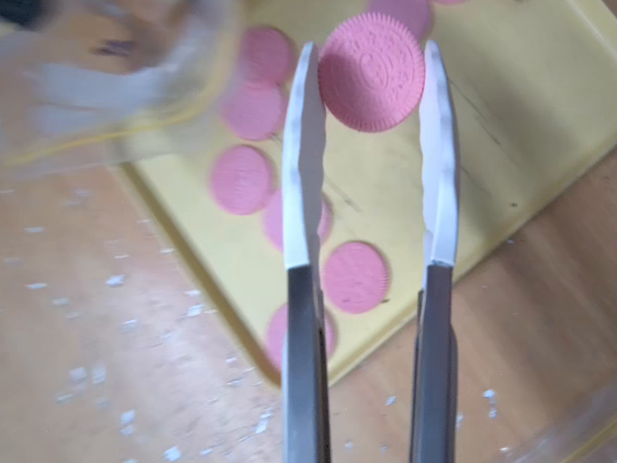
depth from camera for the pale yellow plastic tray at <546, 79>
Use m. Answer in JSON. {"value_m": 0.243}
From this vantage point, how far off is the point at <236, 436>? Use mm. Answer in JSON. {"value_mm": 243}
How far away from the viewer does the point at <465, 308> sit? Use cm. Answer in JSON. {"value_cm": 23.1}
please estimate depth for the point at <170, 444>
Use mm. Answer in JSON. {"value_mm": 249}
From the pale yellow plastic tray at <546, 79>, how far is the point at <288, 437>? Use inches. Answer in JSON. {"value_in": 10.5}
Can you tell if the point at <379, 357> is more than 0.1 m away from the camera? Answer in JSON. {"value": true}
